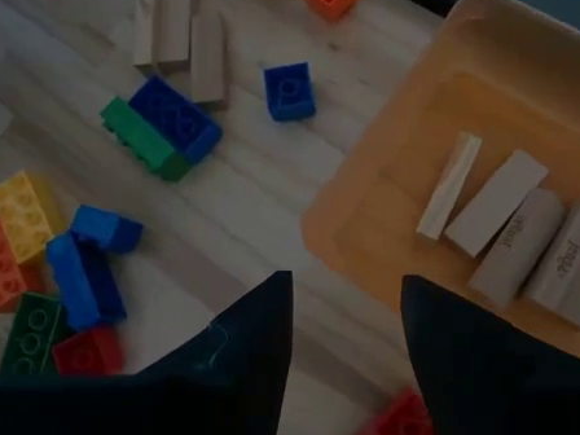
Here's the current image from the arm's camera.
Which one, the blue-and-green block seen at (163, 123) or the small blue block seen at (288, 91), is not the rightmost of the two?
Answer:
the blue-and-green block
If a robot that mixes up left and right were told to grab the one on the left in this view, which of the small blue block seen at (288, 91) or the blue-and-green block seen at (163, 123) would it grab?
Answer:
the small blue block
